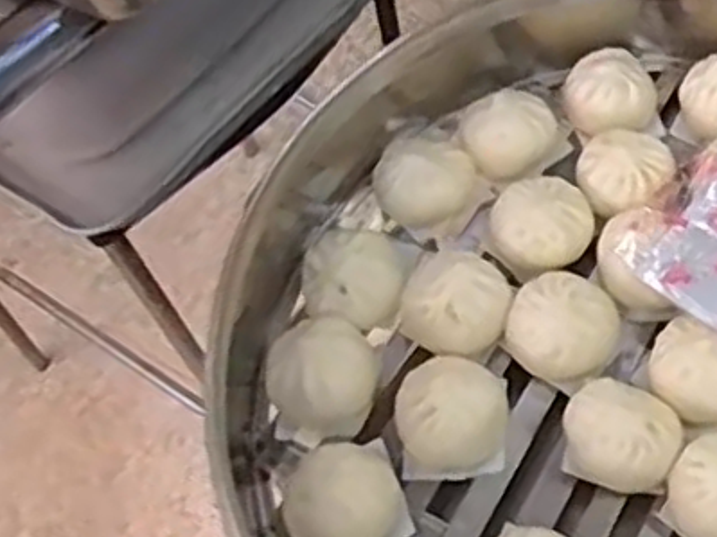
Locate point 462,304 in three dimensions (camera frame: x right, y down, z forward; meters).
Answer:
(0.066, 0.022, 0.640)

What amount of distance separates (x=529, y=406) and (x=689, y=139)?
23.8 cm

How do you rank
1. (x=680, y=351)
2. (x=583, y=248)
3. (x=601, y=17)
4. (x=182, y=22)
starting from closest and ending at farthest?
(x=680, y=351) < (x=583, y=248) < (x=601, y=17) < (x=182, y=22)

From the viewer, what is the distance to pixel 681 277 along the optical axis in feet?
2.01

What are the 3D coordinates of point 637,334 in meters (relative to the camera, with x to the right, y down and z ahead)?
(0.181, 0.043, 0.655)

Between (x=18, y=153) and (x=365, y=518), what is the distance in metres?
0.52

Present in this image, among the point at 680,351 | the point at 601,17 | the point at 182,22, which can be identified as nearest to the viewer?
the point at 680,351

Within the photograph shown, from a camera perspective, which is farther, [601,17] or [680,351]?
[601,17]

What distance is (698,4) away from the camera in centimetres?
77.4

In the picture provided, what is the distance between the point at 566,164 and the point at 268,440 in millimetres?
282

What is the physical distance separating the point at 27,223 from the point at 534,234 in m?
1.57

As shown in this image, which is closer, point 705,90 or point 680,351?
point 680,351

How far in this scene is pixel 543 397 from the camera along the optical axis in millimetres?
652

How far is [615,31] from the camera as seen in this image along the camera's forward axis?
799mm

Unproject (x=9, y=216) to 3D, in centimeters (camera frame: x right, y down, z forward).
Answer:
(-63.2, -9.9, 208.1)

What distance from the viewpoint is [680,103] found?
28.75 inches

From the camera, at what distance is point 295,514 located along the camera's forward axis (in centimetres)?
59.6

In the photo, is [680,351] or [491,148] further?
[491,148]

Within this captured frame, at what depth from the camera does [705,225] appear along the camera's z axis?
24.62 inches

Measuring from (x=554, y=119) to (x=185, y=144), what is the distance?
13.61 inches

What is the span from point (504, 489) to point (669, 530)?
10.1 cm

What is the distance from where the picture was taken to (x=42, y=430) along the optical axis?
184.1 cm

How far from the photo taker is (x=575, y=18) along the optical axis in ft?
2.57
